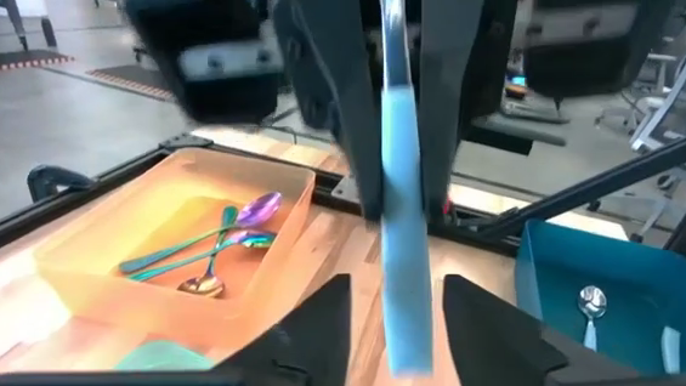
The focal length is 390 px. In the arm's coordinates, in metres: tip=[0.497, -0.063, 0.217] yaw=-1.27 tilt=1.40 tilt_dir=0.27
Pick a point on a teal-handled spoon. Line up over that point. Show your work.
Teal-handled spoon: at (402, 244)
Where the gripper would land: (399, 291)
Gap right in the image ≈ -0.002 m
Gap up in the image ≈ 0.001 m
Image right, in the arm's axes = (cos(yaw), sin(yaw)) = (cos(-1.27), sin(-1.27)) = (0.296, -0.955)
Image up, in the arm's axes = (-sin(yaw), cos(yaw)) = (0.955, 0.296)
Move = gap right × image right + gap up × image up = -0.002 × (0.296, -0.955) + 0.001 × (0.955, 0.296) = (0.000, 0.002) m
Target = tip + move = (0.497, -0.063) + (0.000, 0.002) = (0.497, -0.061) m
Length of the move = √(0.000² + 0.002²) = 0.002 m
Lined up before the move (within 0.02 m)? 0.002 < 0.02, so yes
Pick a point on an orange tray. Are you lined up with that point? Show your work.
Orange tray: at (106, 248)
Where the gripper would land: (399, 291)
Gap right in the image ≈ -0.248 m
Gap up in the image ≈ 0.248 m
Image right, in the arm's axes = (cos(yaw), sin(yaw)) = (cos(-1.27), sin(-1.27)) = (0.296, -0.955)
Image up, in the arm's axes = (-sin(yaw), cos(yaw)) = (0.955, 0.296)
Move = gap right × image right + gap up × image up = -0.248 × (0.296, -0.955) + 0.248 × (0.955, 0.296) = (0.163, 0.310) m
Target = tip + move = (0.497, -0.063) + (0.163, 0.310) = (0.660, 0.247) m
Length of the move = √(0.163² + 0.310²) = 0.350 m
Lined up (within 0.02 m)? 0.350 ≥ 0.02, so no
